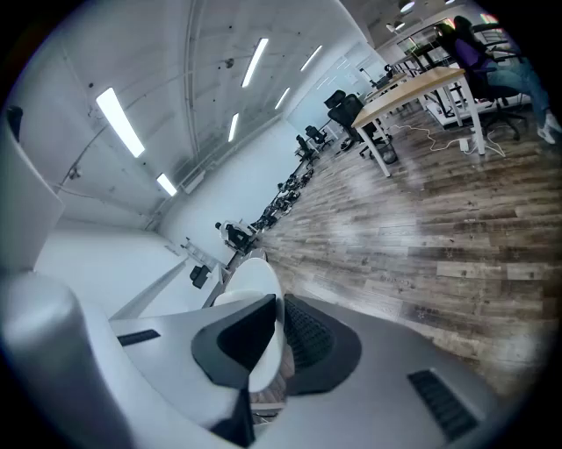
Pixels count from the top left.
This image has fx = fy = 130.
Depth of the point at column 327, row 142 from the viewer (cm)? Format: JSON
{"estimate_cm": 470.4}

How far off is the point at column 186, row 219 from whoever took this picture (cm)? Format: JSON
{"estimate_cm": 410.1}

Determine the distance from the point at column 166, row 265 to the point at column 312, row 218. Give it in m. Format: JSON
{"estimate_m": 3.184}

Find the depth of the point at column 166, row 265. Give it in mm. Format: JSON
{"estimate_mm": 2330}

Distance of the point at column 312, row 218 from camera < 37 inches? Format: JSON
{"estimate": false}

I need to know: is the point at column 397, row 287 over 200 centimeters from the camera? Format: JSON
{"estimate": false}

